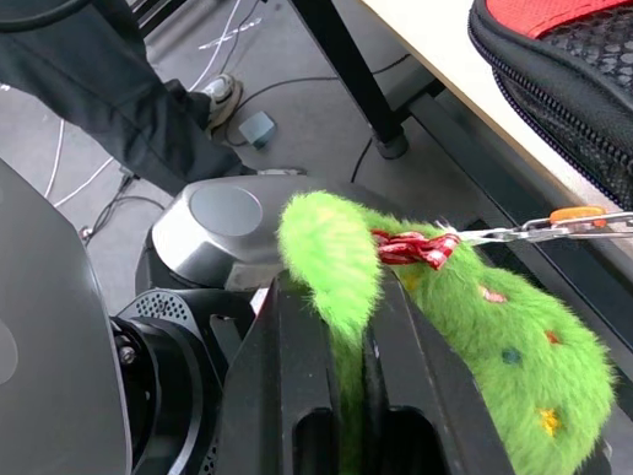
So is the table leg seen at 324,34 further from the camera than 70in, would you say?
nope

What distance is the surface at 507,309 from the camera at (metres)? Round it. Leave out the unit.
0.10

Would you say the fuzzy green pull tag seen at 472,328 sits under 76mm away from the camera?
nope

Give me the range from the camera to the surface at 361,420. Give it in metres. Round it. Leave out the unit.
0.07

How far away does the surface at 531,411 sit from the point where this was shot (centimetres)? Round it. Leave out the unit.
9

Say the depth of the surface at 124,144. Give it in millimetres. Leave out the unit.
880

